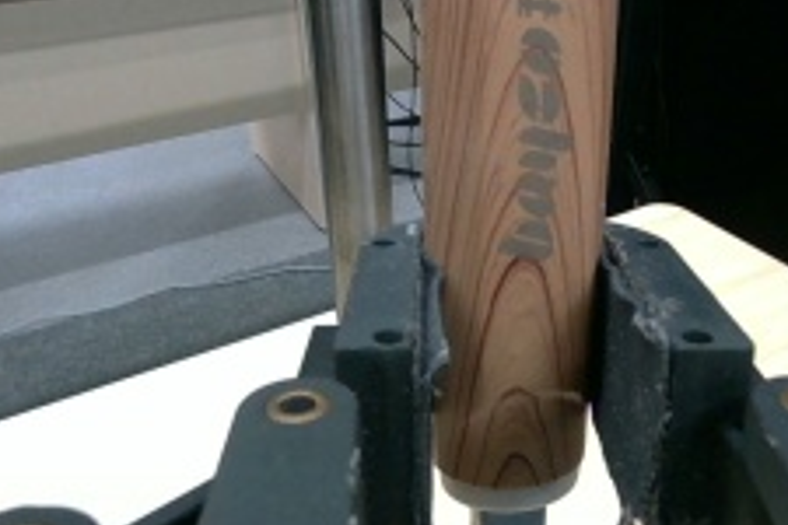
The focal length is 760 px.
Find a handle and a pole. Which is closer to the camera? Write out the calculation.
Handle: at (520, 127), depth: about 8.9 cm
Pole: at (337, 36), depth: about 17.9 cm
Comparison: 8.9 < 17.9
Closer to the camera: handle
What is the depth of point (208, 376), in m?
0.493
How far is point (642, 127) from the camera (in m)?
1.548
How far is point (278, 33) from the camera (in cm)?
153.9
